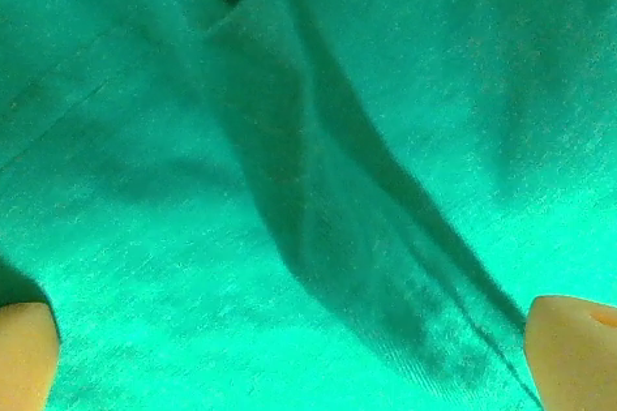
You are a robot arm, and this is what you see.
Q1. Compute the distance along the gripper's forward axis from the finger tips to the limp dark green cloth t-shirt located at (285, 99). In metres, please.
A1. Approx. 0.006 m.

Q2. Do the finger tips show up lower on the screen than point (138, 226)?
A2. Yes.

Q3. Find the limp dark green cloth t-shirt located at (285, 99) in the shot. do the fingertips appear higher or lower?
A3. Lower.

